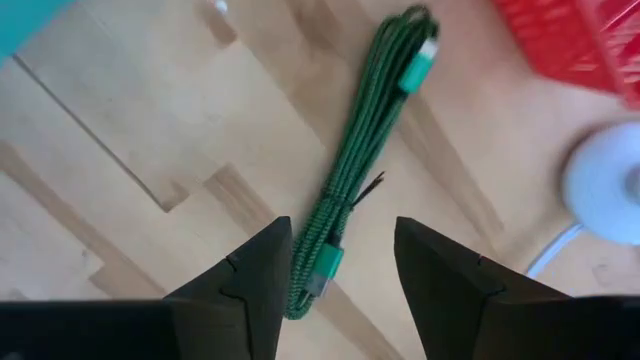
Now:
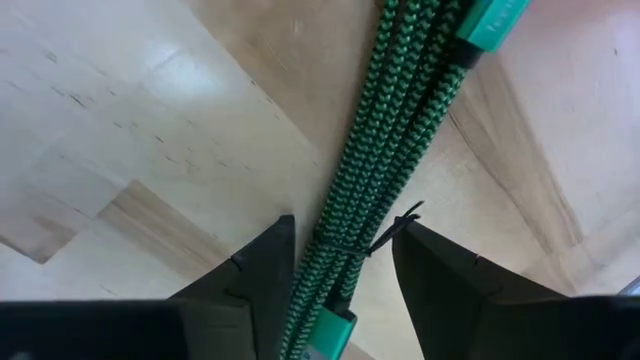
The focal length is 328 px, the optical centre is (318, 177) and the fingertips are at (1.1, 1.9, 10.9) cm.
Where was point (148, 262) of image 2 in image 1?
[225, 217]
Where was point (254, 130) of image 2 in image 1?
[294, 137]
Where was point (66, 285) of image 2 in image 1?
[175, 229]
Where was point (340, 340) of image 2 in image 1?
[334, 264]
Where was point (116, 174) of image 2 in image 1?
[219, 158]
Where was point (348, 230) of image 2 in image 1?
[341, 190]
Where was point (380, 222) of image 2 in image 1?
[360, 185]
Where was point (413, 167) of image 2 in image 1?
[378, 152]
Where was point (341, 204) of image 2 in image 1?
[337, 173]
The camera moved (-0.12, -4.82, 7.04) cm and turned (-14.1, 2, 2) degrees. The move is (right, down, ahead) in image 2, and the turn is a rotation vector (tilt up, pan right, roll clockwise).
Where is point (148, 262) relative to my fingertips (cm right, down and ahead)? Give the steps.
In image 1: (225, 217)
Lens distortion: small
With the camera's turn undone = (225, 217) rotated by (14.1, -2, -2) degrees = (213, 139)
Shift in y = 139 - 262 = -123 px
Pixels from centre = 139 - 177 = -38 px
Depth = (focal length * move down - pixels from centre * move ahead) / shift = (328 * (-4.82) - (-38) * 7.04) / (-123) = (-1580.96 - (-267.52)) / (-123) = -1313.44 / (-123) = 10.7 cm
Right of the camera = (x - centre x) * depth / focal length = (148 - 318) * 10.7 / 328 = -5.5 cm
Down from the camera = (y - centre y) * depth / focal length = (262 - 177) * 10.7 / 328 = 2.8 cm
From the fingertips = (right, down, depth) - fingertips = (-5.5, 2.8, 10.7) - (1.1, 1.9, 10.9) = (-6.6, 0.9, -0.2) cm
Between the fingers? no
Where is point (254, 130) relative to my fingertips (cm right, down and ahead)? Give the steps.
In image 1: (294, 137)
Lens distortion: small
With the camera's turn undone = (294, 137) rotated by (14.1, -2, -2) degrees = (278, 52)
Shift in y = 52 - 130 = -78 px
Pixels from centre = 52 - 177 = -125 px
Depth = (focal length * move down - pixels from centre * move ahead) / shift = (328 * (-4.82) - (-125) * 7.04) / (-78) = (-1580.96 - (-880)) / (-78) = -700.96 / (-78) = 9.0 cm
Right of the camera = (x - centre x) * depth / focal length = (254 - 318) * 9.0 / 328 = -1.8 cm
Down from the camera = (y - centre y) * depth / focal length = (130 - 177) * 9.0 / 328 = -1.3 cm
From the fingertips = (right, down, depth) - fingertips = (-1.8, -1.3, 9.0) - (1.1, 1.9, 10.9) = (-2.9, -3.2, -1.9) cm
Between the fingers? no
